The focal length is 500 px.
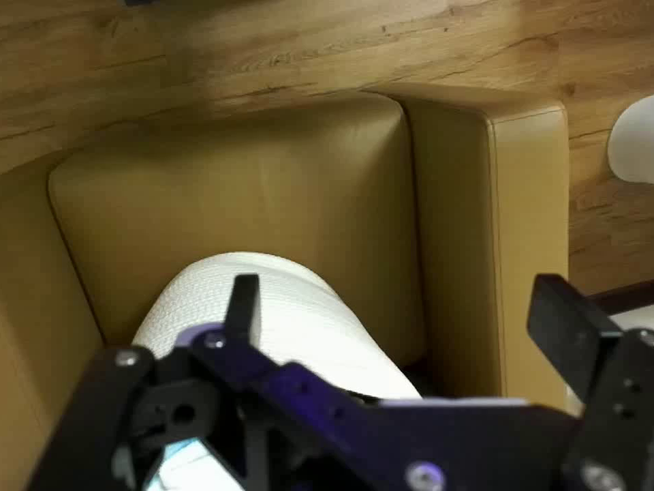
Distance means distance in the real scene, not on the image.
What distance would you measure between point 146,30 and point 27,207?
23.66 inches

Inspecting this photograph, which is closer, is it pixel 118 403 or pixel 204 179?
pixel 118 403

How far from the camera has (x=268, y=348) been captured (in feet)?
1.621

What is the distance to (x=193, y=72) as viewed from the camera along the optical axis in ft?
3.662

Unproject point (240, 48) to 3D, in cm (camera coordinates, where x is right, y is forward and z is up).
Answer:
(-19.6, 112.3, 44.4)

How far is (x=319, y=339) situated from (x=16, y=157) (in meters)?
0.927

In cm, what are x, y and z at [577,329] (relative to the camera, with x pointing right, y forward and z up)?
(6.6, 13.6, -2.2)

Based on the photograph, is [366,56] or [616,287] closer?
[366,56]

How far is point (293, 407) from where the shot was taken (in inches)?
3.39

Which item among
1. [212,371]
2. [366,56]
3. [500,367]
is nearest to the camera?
[212,371]

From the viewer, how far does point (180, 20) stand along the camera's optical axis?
1077 millimetres

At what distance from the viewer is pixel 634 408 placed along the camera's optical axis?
0.291 feet

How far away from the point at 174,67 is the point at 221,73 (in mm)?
105

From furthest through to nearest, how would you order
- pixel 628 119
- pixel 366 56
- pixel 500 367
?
pixel 628 119 > pixel 366 56 > pixel 500 367

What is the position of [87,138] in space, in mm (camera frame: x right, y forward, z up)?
(-543, 1110, 242)

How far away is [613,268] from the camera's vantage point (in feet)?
5.109

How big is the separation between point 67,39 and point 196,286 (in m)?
0.729

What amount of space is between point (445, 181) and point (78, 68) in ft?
2.765

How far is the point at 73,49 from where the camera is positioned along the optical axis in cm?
104.8

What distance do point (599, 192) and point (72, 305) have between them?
1385mm

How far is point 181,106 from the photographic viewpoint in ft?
3.725

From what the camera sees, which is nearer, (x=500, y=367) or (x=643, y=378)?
(x=643, y=378)

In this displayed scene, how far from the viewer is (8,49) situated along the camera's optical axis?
1.023 m
